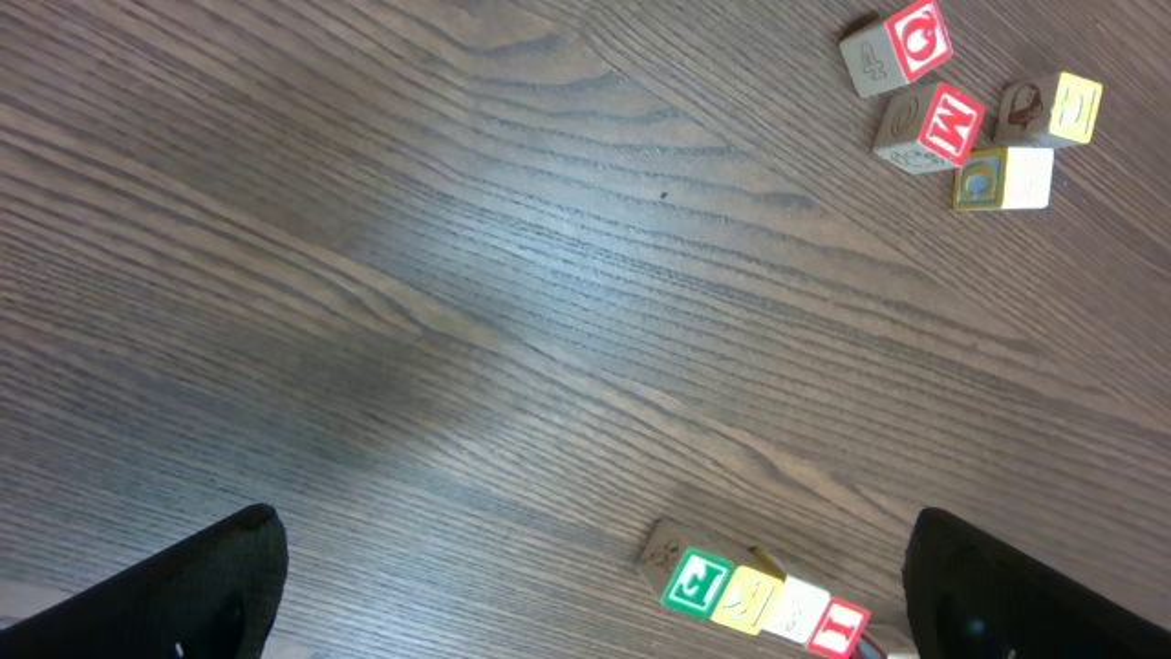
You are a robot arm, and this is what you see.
Input: If the green block @ (x=701, y=577) and the whitish block @ (x=1051, y=103) were swept rightward together in the camera's view, which of the whitish block @ (x=1051, y=103) or the green block @ (x=701, y=577) would be at the back, liable to be bumped from behind?
Output: The green block.
Input: Wiping the photo from its left edge toward its right edge, which gets reached sooner, the green block @ (x=701, y=577) or the whitish block @ (x=1051, y=103)?
Output: The green block.
Input: Treating the image as a 2D array with row 0 at the bottom, is the pale block @ (x=928, y=129) in a lower-numbered row than the yellow block @ (x=754, y=588)?
Output: No.
Input: Suppose I mirror this picture across its vertical axis. Would the pale block @ (x=928, y=129) then appear on the right or left?
Output: Left.
